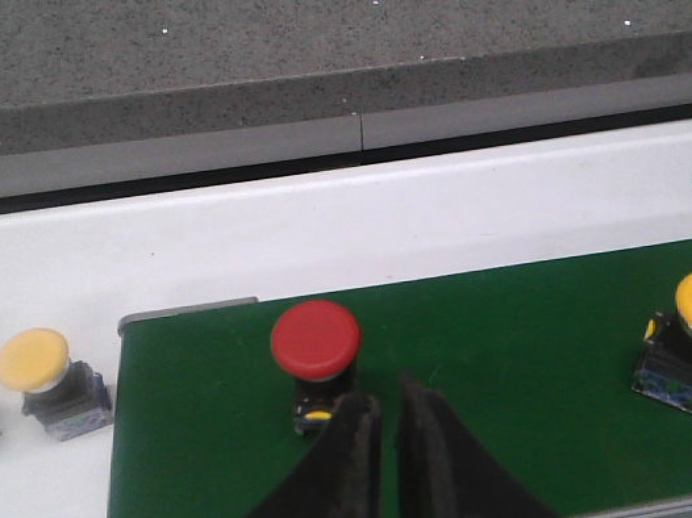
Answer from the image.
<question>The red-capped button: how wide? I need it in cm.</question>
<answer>3.8 centimeters</answer>
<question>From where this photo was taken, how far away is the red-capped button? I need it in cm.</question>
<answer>28.7 centimeters</answer>
